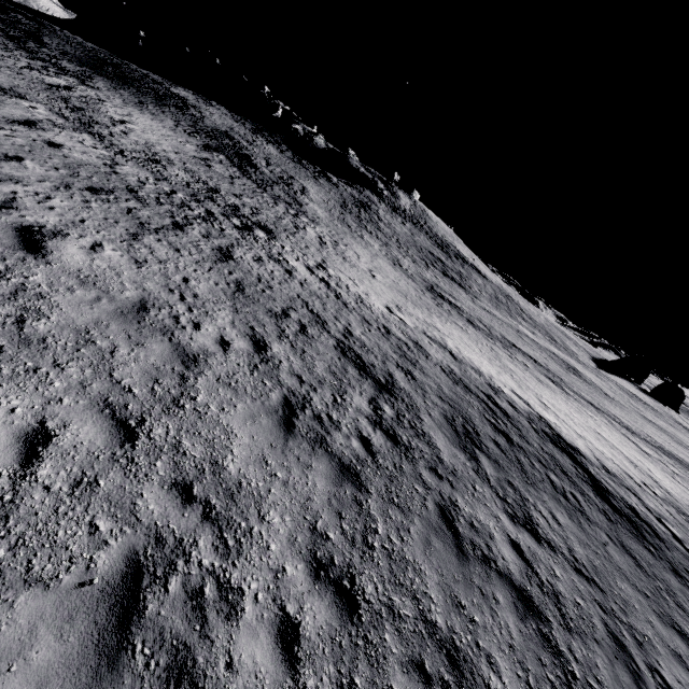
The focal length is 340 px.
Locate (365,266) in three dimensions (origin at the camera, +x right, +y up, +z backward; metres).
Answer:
(1.71, 6.34, -28.00)

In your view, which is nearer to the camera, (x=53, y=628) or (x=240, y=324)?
(x=53, y=628)

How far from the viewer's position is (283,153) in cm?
5506

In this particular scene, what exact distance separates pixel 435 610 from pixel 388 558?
103 centimetres

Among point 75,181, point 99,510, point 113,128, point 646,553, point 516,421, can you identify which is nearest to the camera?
point 99,510

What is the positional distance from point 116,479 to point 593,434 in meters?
22.5

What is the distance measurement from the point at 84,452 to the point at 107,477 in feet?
1.63

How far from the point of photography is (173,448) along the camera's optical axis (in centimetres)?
545

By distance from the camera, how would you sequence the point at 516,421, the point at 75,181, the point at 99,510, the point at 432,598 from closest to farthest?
the point at 99,510 → the point at 432,598 → the point at 75,181 → the point at 516,421

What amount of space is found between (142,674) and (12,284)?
22.1 feet

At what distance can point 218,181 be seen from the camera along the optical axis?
26.0m

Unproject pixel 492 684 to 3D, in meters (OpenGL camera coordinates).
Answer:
(2.20, -5.05, -5.12)

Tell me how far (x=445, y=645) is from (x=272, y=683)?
278 centimetres

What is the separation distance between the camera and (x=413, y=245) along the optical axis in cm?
5338

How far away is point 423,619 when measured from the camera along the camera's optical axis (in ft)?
17.6

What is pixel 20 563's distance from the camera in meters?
3.57

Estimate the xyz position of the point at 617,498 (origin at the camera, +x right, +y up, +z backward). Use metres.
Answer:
(10.04, -5.68, -12.67)

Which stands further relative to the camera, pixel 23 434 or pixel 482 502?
pixel 482 502

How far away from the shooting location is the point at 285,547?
5148mm

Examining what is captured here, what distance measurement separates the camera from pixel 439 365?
1533 centimetres

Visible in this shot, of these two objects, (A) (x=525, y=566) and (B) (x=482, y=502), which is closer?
(A) (x=525, y=566)

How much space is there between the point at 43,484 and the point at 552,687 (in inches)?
319

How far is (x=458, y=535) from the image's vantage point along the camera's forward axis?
710cm
